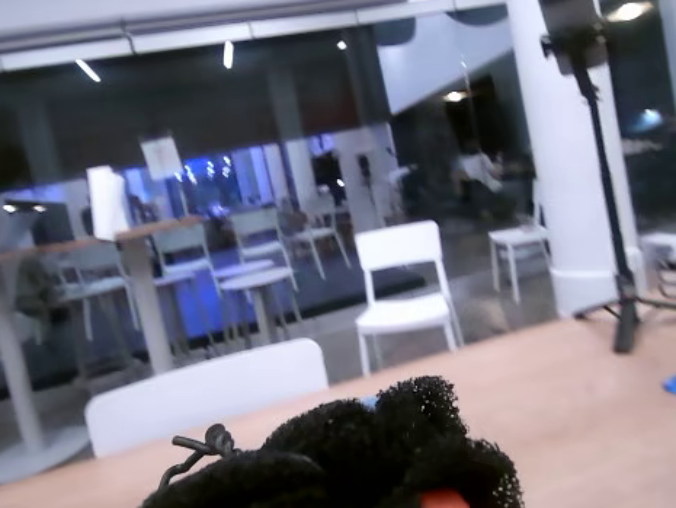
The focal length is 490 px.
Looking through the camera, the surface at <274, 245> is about 3.327 m away.
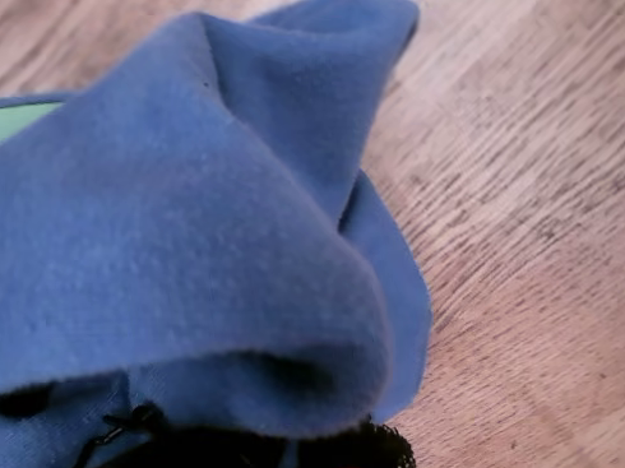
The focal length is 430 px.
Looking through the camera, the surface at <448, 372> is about 0.194 m away.
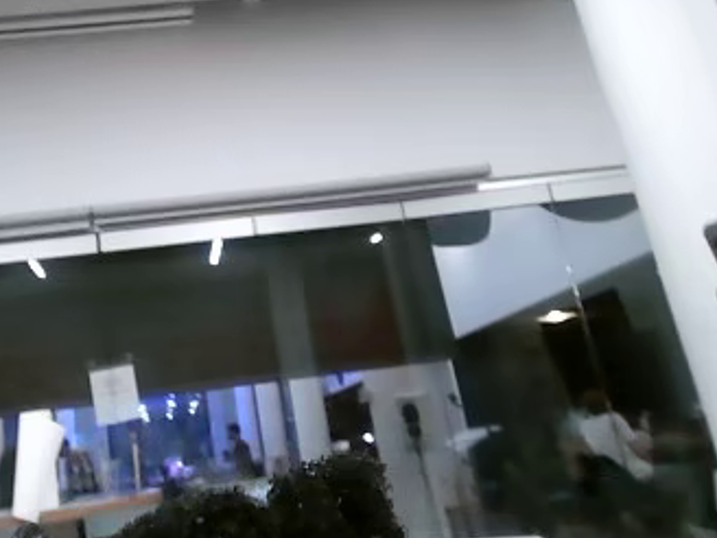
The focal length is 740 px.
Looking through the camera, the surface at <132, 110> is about 2.973 m away.
